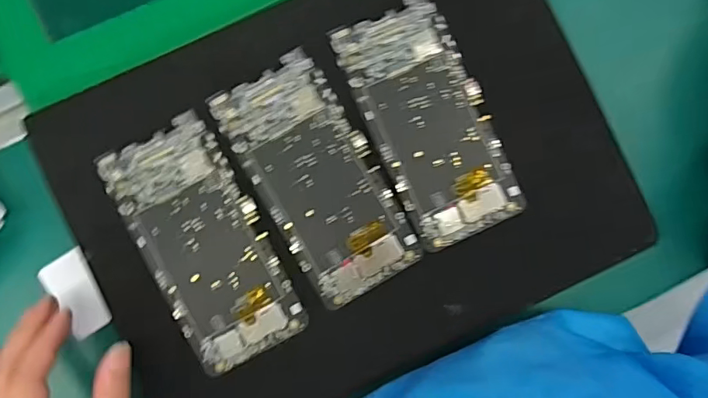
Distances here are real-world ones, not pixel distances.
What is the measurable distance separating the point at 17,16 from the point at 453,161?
31.1cm

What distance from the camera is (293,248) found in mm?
319

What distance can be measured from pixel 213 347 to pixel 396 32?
0.769 feet

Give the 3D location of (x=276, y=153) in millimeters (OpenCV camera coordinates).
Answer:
(-50, -29, 320)

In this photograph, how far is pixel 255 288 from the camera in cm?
31.9

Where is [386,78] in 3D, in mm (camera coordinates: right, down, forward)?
(21, -78, 324)

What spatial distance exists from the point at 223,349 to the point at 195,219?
8.4cm

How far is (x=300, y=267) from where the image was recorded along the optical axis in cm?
32.0

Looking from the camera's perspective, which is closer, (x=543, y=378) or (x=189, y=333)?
(x=543, y=378)

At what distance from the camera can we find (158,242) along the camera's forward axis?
0.32 meters

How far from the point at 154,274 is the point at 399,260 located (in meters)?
0.16

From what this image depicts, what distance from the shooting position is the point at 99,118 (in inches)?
12.57

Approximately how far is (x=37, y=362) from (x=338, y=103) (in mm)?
225

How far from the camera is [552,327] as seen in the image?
0.984 ft

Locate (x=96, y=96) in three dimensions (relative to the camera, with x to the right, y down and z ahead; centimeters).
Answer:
(-16.4, -6.5, 31.8)

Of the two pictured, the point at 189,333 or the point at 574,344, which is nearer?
the point at 574,344

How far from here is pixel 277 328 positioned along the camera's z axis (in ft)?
1.05

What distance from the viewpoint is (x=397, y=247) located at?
323mm

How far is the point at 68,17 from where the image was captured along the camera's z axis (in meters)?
0.33

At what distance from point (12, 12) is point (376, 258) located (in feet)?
0.97
